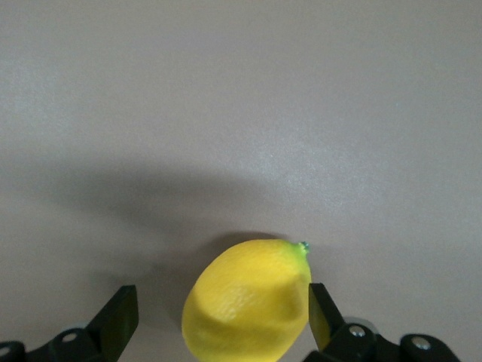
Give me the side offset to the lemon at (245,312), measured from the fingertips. right: 0.5 inches
